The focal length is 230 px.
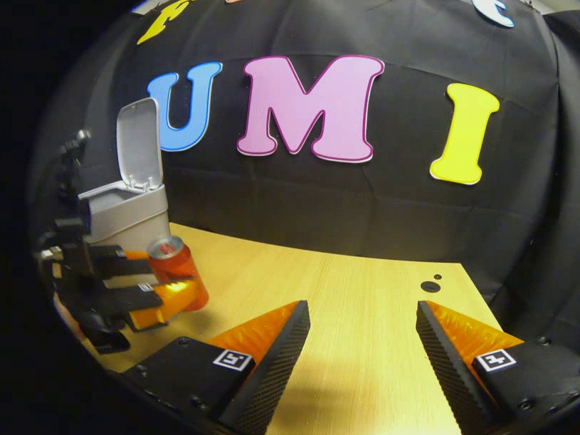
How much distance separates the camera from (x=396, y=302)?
46.4 cm

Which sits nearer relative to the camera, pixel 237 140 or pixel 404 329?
pixel 404 329

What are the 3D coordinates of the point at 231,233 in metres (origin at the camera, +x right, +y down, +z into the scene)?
(-0.204, 0.063, 0.761)

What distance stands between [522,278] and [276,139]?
951 mm

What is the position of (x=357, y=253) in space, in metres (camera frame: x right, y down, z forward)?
(0.204, 0.128, 0.663)

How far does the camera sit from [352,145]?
493 mm

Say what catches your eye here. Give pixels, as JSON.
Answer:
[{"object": "can", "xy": [177, 271]}, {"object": "bin", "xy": [126, 214]}]

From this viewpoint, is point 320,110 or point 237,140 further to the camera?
point 237,140

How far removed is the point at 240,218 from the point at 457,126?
0.681 meters

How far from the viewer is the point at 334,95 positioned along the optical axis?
0.445m

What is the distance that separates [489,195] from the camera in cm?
43.7

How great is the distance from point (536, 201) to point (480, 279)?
394 mm

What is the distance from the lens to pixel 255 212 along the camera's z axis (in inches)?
26.80

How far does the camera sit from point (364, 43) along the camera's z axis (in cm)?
36.1

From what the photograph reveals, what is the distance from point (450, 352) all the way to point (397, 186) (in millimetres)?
520

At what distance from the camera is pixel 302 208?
626 mm

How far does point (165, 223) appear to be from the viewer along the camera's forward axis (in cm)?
38.6
